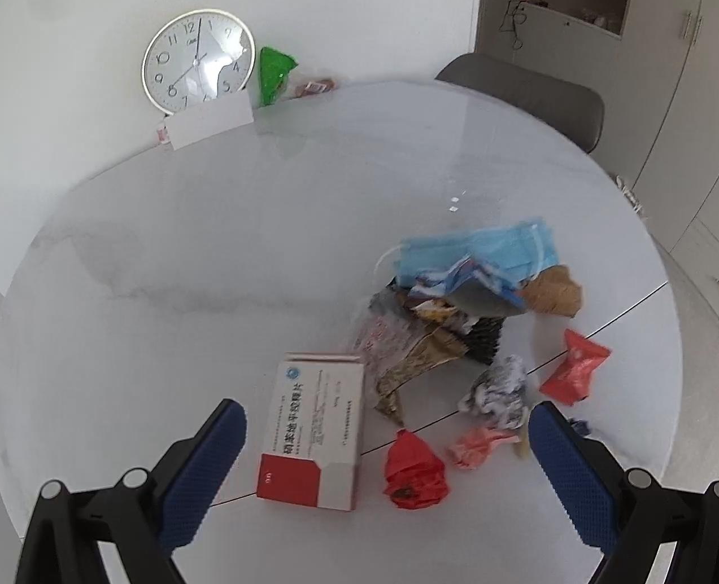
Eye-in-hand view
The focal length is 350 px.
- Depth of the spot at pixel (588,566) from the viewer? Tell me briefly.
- The spot at pixel (588,566) sits 17.9 centimetres from the camera.
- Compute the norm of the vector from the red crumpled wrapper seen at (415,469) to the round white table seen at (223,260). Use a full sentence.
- The actual distance between the red crumpled wrapper seen at (415,469) and the round white table seen at (223,260) is close to 32.2 centimetres.
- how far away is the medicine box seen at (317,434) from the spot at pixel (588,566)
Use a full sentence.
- The medicine box seen at (317,434) lies at a distance from the spot at pixel (588,566) of about 27.7 centimetres.
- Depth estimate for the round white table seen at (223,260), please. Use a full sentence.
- The z-distance from the camera to the round white table seen at (223,260) is 40.9 centimetres.
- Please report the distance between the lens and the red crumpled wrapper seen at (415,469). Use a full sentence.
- Seen from the camera, the red crumpled wrapper seen at (415,469) lies at a depth of 23.3 centimetres.
